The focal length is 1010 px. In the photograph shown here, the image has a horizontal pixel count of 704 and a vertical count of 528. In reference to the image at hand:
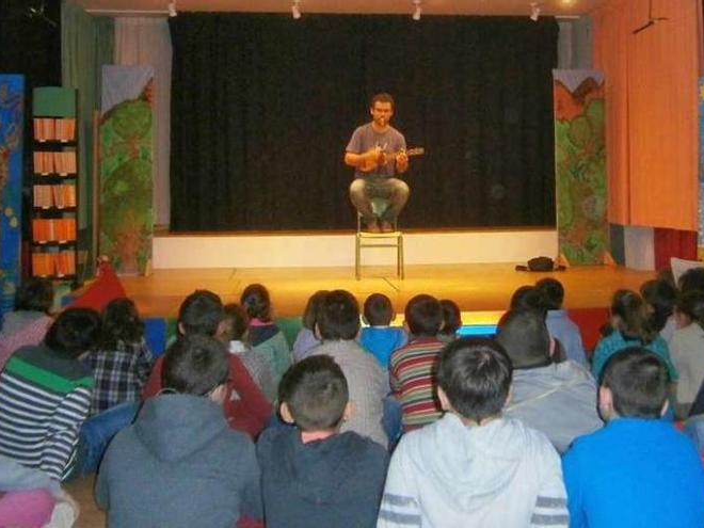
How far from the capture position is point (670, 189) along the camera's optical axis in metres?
9.85

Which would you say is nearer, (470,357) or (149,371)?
(470,357)

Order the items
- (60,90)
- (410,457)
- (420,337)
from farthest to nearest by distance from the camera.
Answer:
(60,90), (420,337), (410,457)

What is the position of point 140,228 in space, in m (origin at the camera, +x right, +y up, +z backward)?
(-2.23, 0.37, -10.79)

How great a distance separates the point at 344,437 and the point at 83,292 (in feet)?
15.3

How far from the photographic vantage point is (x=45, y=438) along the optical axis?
11.5 ft

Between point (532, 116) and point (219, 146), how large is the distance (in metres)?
4.04

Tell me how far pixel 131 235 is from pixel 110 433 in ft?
23.2

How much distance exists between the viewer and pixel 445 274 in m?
9.93

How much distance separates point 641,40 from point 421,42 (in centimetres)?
322

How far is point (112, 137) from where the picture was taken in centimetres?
1075

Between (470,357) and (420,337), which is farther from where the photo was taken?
(420,337)

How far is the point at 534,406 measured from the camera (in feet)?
8.71

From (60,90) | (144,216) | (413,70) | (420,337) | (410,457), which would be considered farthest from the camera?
(413,70)

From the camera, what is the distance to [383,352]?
14.6ft

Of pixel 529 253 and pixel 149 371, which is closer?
pixel 149 371

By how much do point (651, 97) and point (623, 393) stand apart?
866cm

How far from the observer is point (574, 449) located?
2138mm

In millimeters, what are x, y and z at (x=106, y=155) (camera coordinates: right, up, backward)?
(-2573, 1140, -10725)

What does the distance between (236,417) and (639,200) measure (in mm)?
8057

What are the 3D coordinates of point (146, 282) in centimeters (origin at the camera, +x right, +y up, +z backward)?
(-198, -18, -986)

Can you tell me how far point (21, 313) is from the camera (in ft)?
16.5

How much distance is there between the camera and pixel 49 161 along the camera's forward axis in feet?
29.9
